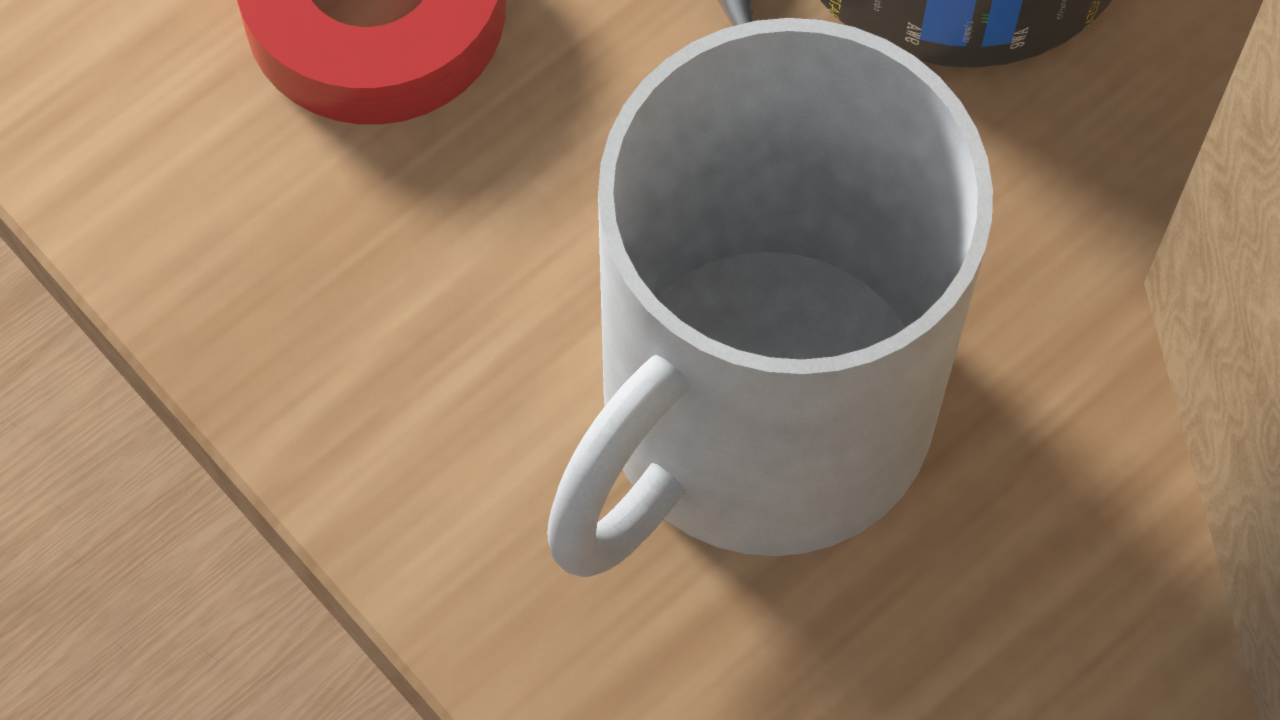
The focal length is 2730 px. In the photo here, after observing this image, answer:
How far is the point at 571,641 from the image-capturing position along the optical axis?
0.62 metres

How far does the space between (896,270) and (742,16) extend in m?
0.08

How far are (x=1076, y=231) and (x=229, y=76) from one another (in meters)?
0.21

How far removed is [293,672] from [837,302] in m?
0.76

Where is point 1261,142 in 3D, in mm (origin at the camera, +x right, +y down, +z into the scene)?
(124, -43, 545)

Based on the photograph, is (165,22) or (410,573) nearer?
(410,573)

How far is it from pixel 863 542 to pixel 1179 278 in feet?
0.31

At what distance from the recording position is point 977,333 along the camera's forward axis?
64.9cm

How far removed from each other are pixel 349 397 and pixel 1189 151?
0.21 m

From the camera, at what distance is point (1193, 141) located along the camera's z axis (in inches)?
26.30

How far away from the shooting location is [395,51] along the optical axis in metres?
0.66

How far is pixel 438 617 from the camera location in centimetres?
62.2

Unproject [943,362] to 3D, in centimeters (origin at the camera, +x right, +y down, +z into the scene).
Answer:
(6.3, 0.1, 56.4)

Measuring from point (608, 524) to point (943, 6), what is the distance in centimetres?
15.1

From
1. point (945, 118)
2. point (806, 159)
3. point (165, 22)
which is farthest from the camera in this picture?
point (165, 22)

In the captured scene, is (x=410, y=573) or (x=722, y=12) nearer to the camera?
(x=410, y=573)

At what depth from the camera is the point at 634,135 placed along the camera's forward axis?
554 millimetres

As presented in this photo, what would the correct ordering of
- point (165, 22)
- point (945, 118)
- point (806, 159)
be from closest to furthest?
point (945, 118)
point (806, 159)
point (165, 22)

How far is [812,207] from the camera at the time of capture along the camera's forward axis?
2.056 ft

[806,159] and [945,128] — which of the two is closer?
[945,128]

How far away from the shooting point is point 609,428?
53.7cm

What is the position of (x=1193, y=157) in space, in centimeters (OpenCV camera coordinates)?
(13.5, -4.9, 66.6)

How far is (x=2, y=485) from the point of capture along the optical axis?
138.9 centimetres
